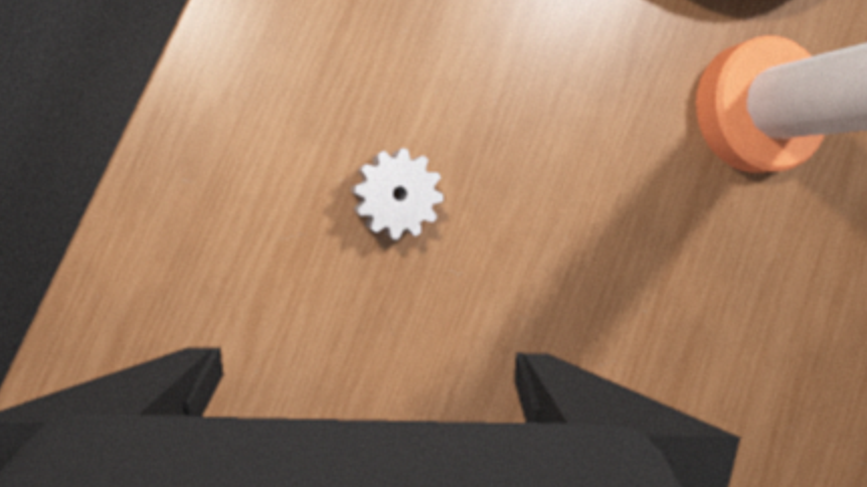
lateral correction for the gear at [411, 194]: right
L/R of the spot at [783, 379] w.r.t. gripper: right
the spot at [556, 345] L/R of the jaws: right
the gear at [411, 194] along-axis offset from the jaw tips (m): 0.16
